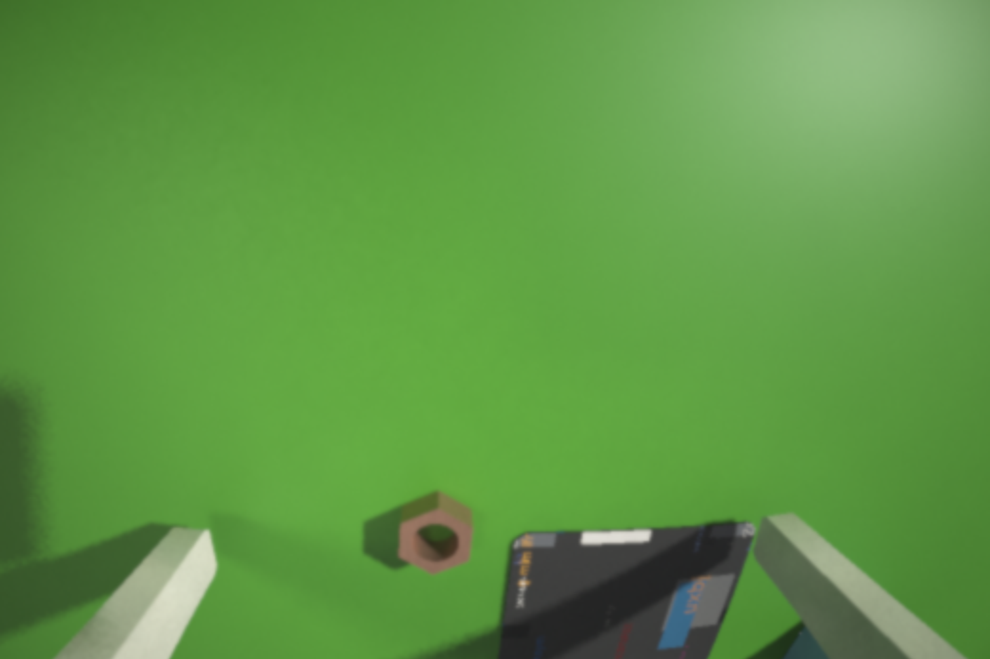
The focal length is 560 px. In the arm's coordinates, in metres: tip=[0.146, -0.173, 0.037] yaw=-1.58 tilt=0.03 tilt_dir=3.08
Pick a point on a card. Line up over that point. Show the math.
Card: pixel (606, 640)
Where the gripper would land: (493, 535)
Gap right in the image ≈ 0.027 m
Gap up in the image ≈ -0.031 m
Image right, in the arm's axes = (cos(yaw), sin(yaw)) = (cos(-1.58), sin(-1.58)) = (-0.009, -1.000)
Image up, in the arm's axes = (-sin(yaw), cos(yaw)) = (1.000, -0.009)
Move = gap right * image right + gap up * image up = 0.027 * (-0.009, -1.000) + (-0.031) * (1.000, -0.009) = (-0.031, -0.027) m
New position = tip + move = (0.146, -0.173) + (-0.031, -0.027) = (0.115, -0.200) m
Length of the move = sqrt((-0.031)^2 + (-0.027)^2) = 0.041 m
Lined up already (within 0.02 m)? 0.041 >= 0.02, so no
